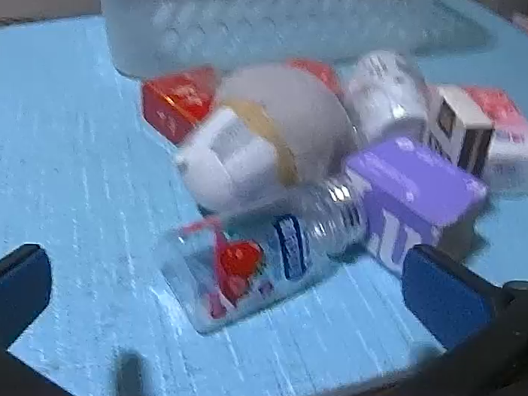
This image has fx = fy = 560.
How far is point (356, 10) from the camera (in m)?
0.38
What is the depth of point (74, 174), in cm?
28.9
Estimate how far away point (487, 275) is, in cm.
22.2
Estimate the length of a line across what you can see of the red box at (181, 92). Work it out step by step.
Actual size ~ 4.7 cm
Opposite edges: (151, 124), (206, 67)
Apparent size = sqrt((206 - 151)**2 + (124 - 67)**2) = 79 px
